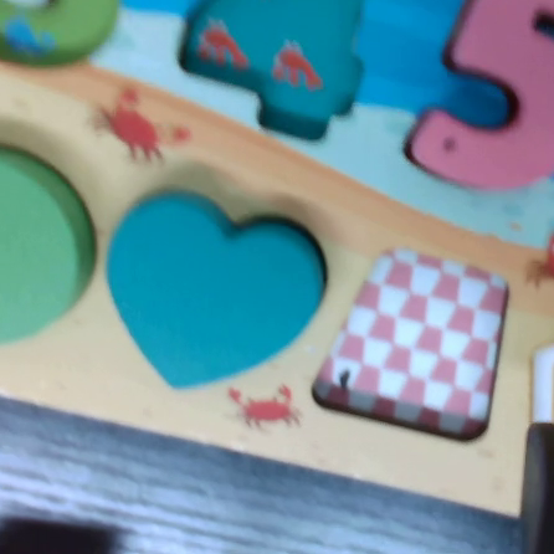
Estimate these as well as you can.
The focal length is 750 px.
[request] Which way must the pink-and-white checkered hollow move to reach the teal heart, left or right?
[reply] Left
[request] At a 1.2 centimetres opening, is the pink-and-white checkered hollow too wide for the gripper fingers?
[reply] Yes
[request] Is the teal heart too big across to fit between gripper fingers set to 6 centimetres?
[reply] No
